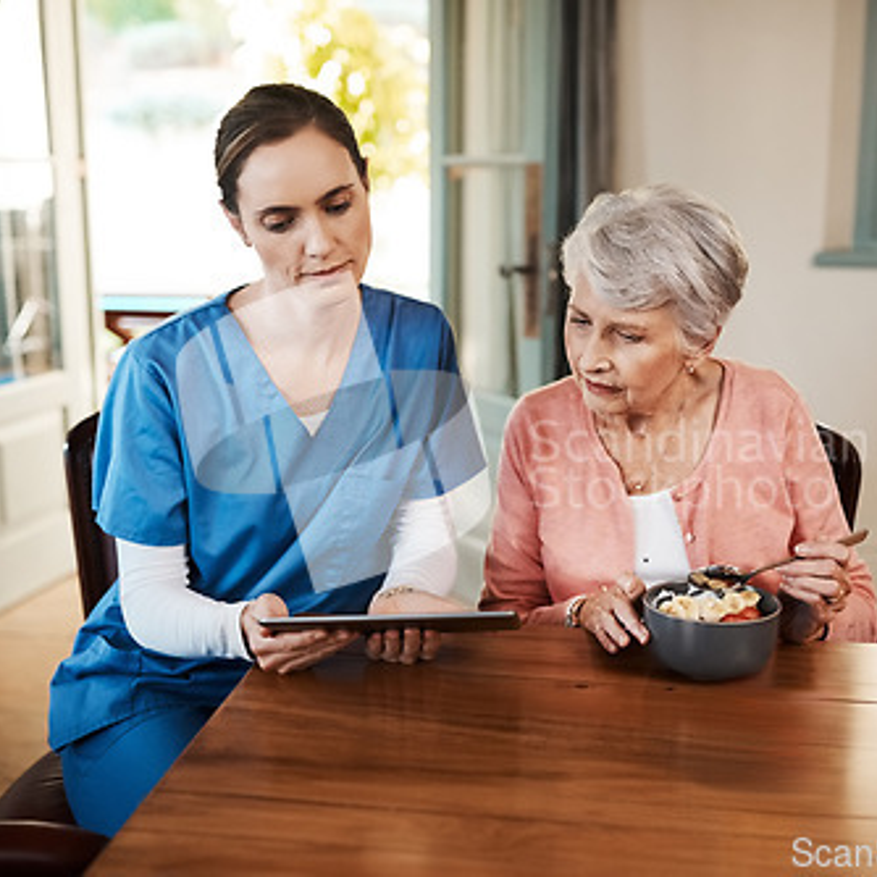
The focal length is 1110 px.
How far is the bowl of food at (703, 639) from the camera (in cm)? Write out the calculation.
Opposite edges: (643, 622), (780, 622)
Real size ≈ 13.7 cm
Size in pixels = 780 − 643 = 137 px
Distance from the camera = focal length × real size ÷ size in pixels = 1110 × 13.7 ÷ 137 = 111.0 cm
